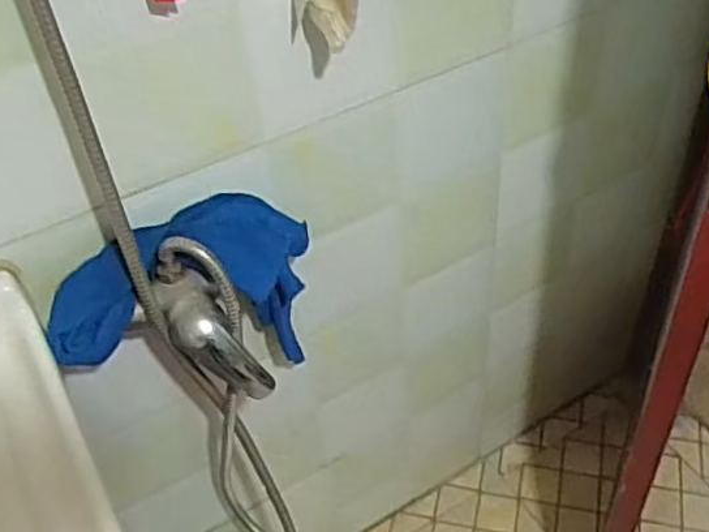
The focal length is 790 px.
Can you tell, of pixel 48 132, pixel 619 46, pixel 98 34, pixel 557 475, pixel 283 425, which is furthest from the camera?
pixel 557 475

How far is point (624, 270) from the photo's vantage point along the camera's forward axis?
4.168ft

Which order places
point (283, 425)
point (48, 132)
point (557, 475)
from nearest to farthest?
point (48, 132)
point (283, 425)
point (557, 475)

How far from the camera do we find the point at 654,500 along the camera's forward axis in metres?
1.354

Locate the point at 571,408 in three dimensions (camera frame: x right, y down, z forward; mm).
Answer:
(421, 277, 1518)

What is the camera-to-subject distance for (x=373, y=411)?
1207 mm

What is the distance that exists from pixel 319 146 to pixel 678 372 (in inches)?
16.11

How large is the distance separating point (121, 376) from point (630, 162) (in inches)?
29.18

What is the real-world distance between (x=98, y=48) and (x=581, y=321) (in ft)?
3.117

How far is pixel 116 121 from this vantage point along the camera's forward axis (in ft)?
2.142

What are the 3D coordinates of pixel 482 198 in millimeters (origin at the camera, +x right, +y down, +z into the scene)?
(166, -87, 1013)

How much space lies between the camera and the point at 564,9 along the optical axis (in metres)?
0.866

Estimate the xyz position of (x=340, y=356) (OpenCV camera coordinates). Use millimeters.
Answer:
(-18, 122, 1066)

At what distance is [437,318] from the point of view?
1.138m

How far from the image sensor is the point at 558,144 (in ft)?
3.352

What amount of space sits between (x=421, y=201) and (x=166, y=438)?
42.0 centimetres

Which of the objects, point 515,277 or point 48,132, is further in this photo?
point 515,277

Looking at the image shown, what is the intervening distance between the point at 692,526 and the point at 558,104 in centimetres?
79.8

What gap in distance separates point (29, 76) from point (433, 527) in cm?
102.9

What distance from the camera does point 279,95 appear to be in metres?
0.753

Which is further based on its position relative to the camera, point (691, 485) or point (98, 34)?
point (691, 485)

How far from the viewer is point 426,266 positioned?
1.045m
